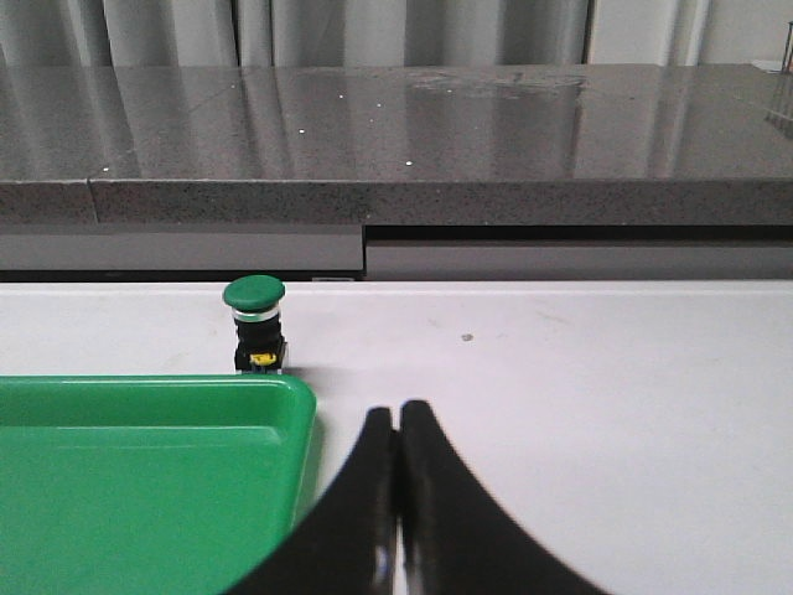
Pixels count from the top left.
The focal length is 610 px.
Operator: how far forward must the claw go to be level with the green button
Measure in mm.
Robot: The approach-axis offset between the TCP and the green button is 258 mm.
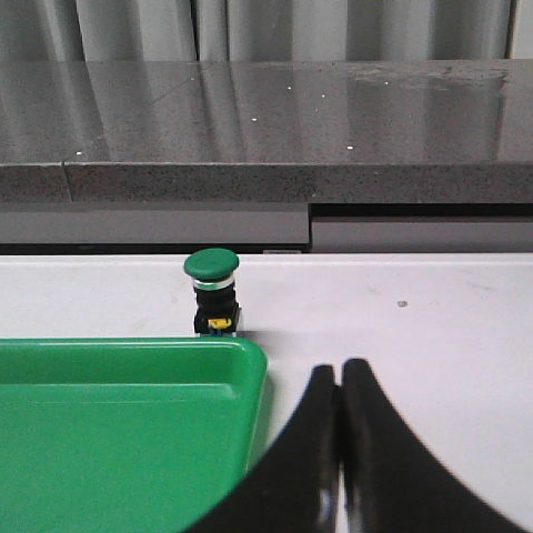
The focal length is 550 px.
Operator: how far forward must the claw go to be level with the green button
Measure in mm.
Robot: The approach-axis offset between the TCP and the green button is 258 mm.
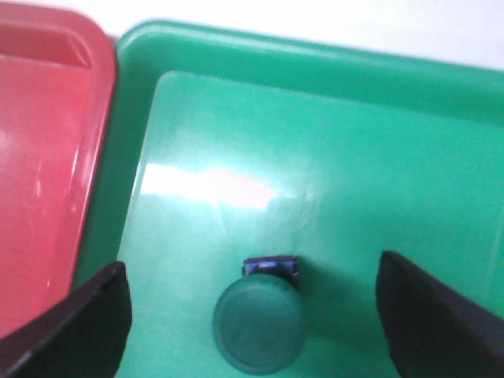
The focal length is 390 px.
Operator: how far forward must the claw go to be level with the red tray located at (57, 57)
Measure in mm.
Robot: The approach-axis offset between the TCP and the red tray is 159 mm.
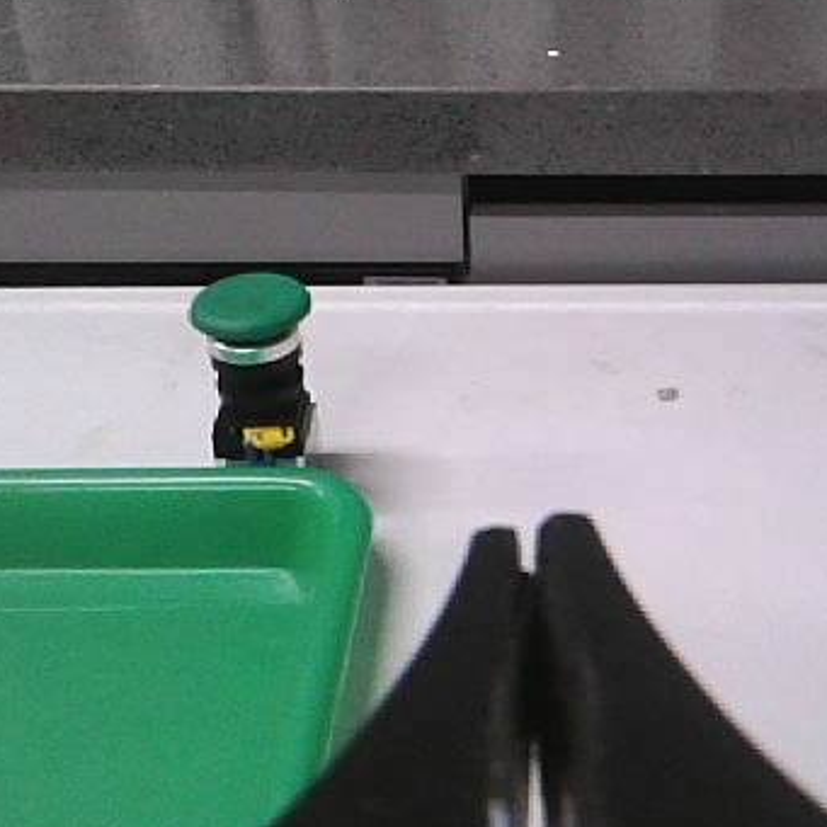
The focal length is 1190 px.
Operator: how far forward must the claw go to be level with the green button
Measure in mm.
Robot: The approach-axis offset between the TCP and the green button is 258 mm.
